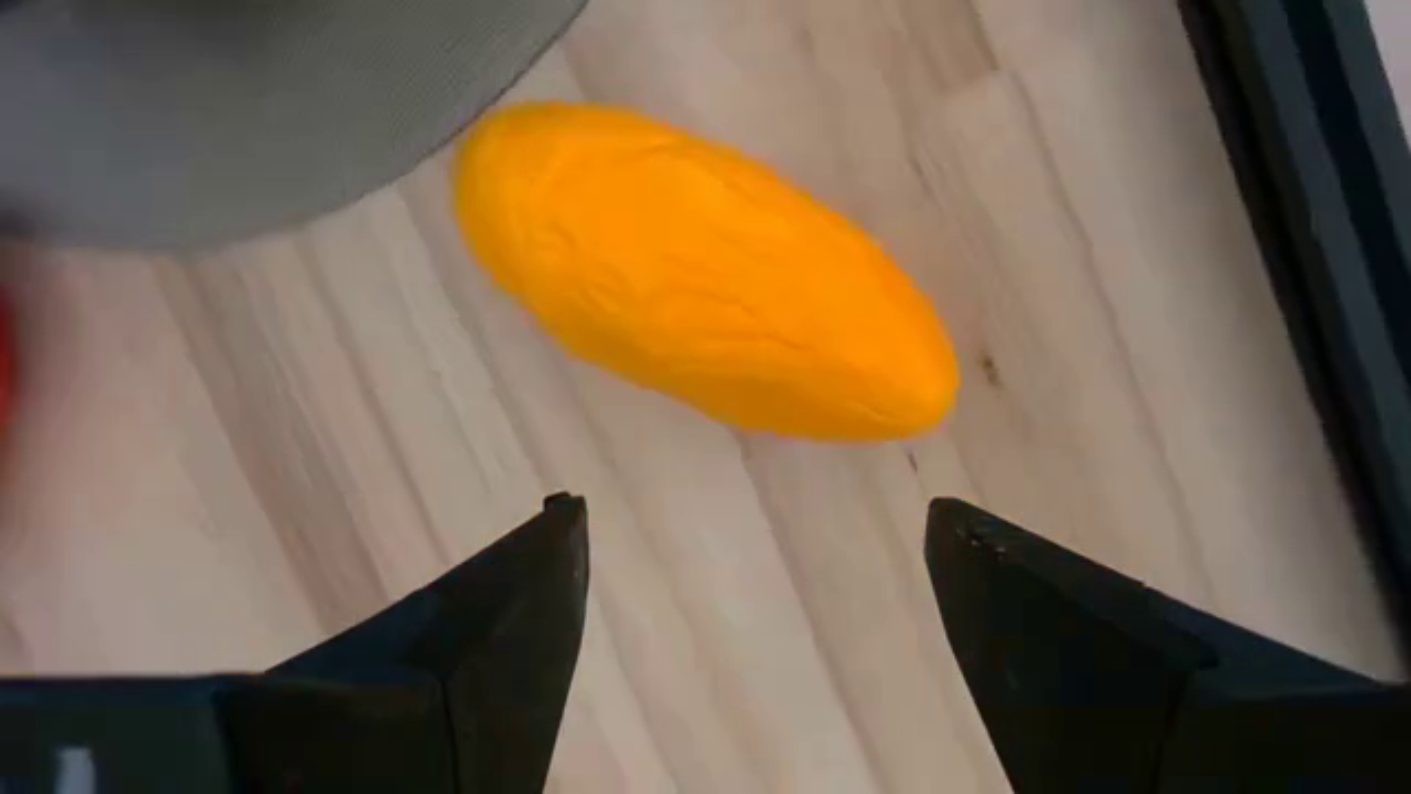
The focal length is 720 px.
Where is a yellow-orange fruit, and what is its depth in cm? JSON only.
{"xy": [706, 279], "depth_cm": 13.4}
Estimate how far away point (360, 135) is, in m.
0.19
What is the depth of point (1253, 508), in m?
0.17
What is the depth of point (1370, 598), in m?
0.17
